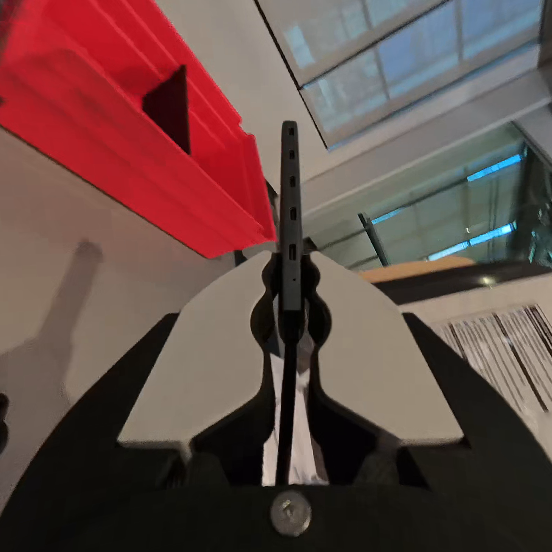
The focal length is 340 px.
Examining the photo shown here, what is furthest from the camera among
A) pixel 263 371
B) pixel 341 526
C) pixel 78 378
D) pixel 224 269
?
pixel 224 269

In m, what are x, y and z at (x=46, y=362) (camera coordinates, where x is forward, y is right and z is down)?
(0.241, -0.154, 0.058)

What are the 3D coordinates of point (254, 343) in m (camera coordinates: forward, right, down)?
(0.086, -0.005, 0.017)

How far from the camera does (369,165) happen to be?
11.162 feet

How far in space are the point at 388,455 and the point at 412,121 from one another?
3793 mm

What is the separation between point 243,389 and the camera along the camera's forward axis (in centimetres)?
7.4

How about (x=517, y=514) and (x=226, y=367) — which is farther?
(x=226, y=367)

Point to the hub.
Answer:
(291, 216)

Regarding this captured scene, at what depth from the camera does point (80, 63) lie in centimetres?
23.6

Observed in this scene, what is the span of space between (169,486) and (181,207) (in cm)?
34.5

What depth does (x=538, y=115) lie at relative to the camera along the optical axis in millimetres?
2899

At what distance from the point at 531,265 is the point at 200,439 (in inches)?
20.56

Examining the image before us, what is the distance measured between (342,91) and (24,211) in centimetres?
327.5

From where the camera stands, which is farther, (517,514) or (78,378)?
(78,378)

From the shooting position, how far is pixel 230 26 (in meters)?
2.445

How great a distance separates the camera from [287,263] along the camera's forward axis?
123mm

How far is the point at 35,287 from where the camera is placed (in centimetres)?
25.4

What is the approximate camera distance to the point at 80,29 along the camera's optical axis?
0.386m
